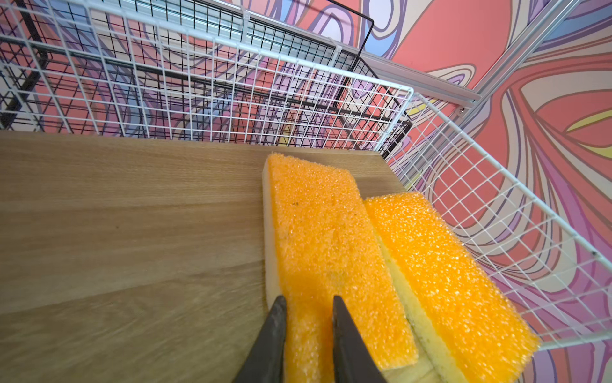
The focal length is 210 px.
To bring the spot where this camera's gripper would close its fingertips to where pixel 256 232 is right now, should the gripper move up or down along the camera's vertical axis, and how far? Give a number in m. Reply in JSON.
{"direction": "up", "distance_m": 0.025}

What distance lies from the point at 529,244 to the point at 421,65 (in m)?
0.444

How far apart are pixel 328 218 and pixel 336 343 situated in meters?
0.062

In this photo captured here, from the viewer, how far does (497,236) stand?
0.533 m

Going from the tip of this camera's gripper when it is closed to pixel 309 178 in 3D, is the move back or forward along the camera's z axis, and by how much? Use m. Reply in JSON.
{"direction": "forward", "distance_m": 0.048}

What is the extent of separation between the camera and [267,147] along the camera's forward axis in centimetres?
18.7

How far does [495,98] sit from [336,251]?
65.4cm

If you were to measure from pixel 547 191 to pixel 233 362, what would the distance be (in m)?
0.654

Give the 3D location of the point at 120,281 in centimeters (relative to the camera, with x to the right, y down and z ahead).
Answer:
(-8.2, 3.8, 9.3)

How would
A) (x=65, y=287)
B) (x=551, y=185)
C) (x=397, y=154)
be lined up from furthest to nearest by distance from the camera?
1. (x=397, y=154)
2. (x=551, y=185)
3. (x=65, y=287)

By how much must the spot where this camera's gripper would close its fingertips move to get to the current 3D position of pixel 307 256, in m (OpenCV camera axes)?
(0.000, -0.019, 0.012)

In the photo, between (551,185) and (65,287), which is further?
(551,185)

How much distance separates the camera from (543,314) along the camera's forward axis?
46.3 centimetres

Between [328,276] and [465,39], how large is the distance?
0.556m

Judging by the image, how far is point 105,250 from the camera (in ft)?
0.323

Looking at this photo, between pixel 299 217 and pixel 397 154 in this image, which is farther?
pixel 397 154

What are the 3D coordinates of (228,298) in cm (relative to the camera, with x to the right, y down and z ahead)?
(-3.9, 5.0, 10.4)

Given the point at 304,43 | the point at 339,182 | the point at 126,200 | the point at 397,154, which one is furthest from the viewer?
the point at 397,154

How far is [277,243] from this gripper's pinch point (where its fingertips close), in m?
0.032

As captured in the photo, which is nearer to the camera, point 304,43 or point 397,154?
point 304,43

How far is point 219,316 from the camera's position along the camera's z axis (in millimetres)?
98

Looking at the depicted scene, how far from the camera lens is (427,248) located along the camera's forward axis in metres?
0.149

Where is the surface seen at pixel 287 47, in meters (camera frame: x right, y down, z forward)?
(-0.028, -0.178, 0.291)

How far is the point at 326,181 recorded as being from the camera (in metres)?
0.148

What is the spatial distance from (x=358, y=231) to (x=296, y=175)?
5.1cm

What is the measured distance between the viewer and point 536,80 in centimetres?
46.4

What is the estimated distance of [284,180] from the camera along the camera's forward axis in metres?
0.132
